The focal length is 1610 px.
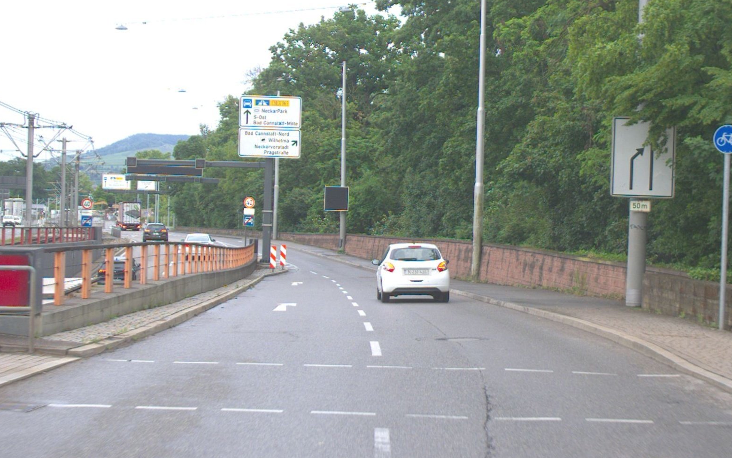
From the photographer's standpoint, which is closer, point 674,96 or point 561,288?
point 674,96

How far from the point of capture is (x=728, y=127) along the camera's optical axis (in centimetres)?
2816

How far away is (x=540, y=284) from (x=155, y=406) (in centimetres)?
4043

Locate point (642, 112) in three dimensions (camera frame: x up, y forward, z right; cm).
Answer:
(210, 2939, 503)

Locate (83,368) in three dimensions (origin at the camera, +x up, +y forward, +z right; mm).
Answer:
(-1471, 17014, -2989)

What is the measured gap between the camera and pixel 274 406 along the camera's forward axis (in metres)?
13.8

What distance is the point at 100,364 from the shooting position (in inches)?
698

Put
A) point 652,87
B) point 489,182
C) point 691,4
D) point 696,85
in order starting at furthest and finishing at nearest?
point 489,182 → point 691,4 → point 652,87 → point 696,85

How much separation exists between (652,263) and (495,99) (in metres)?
32.7

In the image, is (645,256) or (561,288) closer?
(645,256)

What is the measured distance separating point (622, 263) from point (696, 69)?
16.1 metres

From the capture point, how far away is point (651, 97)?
97.2 feet

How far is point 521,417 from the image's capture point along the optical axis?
13.5m

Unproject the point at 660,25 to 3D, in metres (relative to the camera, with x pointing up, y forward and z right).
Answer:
(4.03, 32.22, 5.88)

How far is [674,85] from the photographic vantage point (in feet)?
93.9

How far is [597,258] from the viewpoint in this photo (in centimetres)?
4980

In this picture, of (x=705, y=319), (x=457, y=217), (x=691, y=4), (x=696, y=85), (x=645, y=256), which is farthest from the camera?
(x=457, y=217)

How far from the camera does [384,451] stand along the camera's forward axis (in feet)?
35.6

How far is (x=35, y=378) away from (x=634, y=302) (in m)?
24.0

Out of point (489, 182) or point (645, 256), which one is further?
point (489, 182)

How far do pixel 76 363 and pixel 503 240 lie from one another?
52155mm

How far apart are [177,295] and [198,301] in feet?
6.48

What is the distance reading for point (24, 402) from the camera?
13.6 meters
